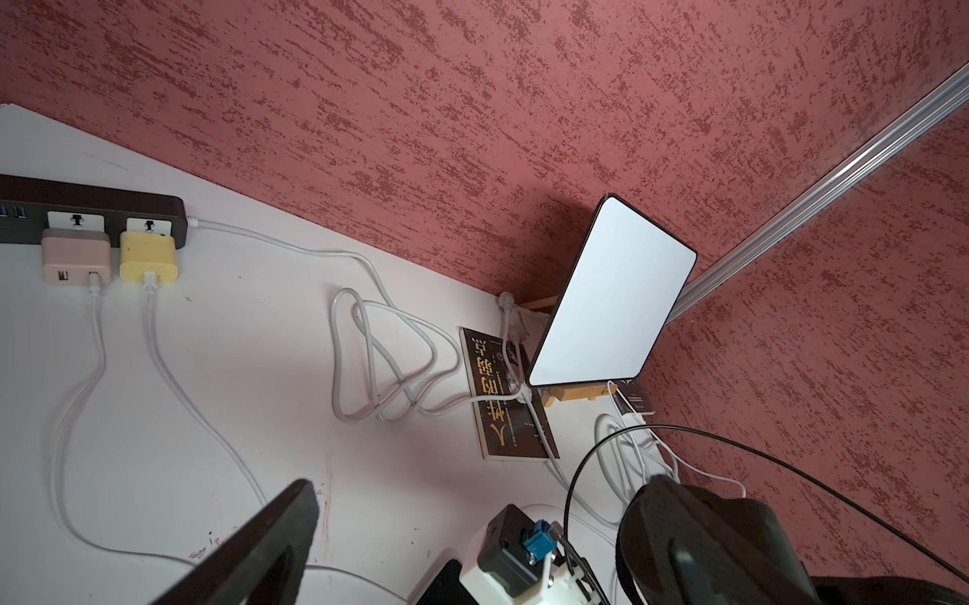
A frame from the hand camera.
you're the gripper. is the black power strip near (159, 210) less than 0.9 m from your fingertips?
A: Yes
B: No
A
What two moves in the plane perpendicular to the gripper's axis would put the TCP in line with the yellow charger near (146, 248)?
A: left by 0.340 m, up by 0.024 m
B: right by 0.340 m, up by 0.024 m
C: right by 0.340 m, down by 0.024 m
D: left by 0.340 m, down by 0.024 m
D
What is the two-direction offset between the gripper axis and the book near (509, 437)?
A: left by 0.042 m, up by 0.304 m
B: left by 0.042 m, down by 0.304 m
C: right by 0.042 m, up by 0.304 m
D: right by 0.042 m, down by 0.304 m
D
